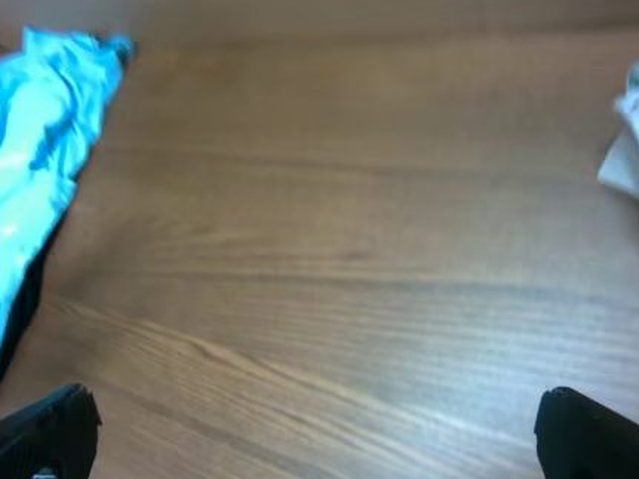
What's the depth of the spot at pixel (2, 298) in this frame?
589 millimeters.

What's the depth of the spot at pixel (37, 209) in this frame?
623 millimeters.

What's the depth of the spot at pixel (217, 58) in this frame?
632 millimeters.

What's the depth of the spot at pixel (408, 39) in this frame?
526 millimeters.

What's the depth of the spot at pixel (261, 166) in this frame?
541 millimeters.

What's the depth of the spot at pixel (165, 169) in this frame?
598 millimeters.

